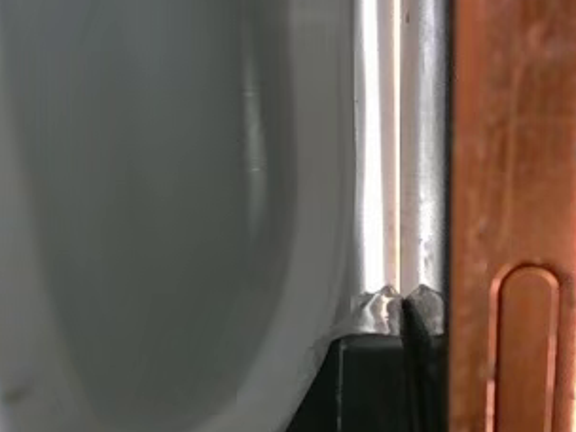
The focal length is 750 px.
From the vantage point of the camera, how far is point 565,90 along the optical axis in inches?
2.16

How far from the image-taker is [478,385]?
0.181 ft

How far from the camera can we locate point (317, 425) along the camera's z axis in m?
0.071

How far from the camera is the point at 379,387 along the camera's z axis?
0.236ft

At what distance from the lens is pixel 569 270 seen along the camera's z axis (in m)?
0.054
